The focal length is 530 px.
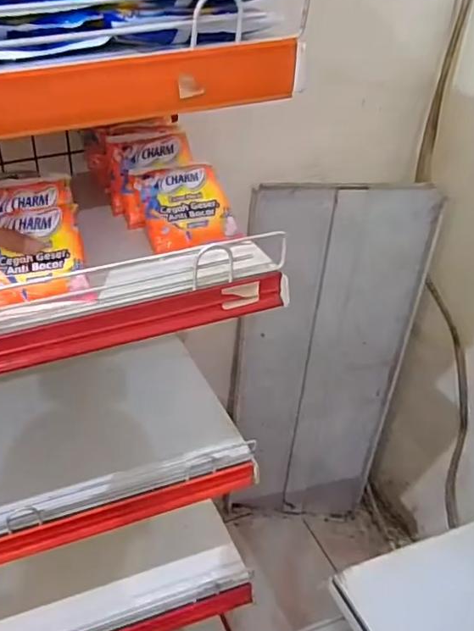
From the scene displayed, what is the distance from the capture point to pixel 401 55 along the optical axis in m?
0.969

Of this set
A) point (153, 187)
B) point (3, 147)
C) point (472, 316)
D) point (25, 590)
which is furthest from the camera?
point (472, 316)

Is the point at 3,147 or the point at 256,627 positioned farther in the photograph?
the point at 256,627

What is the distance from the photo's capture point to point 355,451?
4.132 ft

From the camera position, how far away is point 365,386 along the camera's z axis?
118.0 cm

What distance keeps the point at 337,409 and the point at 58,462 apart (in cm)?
64.3

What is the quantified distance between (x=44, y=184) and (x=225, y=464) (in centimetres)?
42.2

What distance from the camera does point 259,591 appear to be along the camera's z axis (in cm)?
125.1

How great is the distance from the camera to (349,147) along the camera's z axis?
1.024m

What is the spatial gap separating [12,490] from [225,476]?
1.069 ft

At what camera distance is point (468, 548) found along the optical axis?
804 mm

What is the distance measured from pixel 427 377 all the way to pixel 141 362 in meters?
0.642

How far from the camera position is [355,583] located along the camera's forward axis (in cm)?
77.2

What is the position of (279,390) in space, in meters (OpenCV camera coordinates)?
(0.075, 0.167, 1.193)

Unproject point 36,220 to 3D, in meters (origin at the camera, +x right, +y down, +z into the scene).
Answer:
(-0.202, -0.093, 0.493)

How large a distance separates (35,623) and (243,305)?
56.5 cm

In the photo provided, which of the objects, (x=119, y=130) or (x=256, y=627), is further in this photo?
(x=256, y=627)

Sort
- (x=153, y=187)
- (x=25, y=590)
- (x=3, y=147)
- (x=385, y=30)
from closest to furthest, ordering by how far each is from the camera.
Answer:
1. (x=153, y=187)
2. (x=3, y=147)
3. (x=25, y=590)
4. (x=385, y=30)

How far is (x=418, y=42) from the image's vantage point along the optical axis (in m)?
0.967

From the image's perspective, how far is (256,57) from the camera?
1.453 feet

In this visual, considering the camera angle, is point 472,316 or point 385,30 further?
point 472,316

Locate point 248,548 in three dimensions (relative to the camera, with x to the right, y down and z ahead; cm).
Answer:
(1.0, 57.6, 132.0)

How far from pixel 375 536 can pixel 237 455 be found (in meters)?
0.800
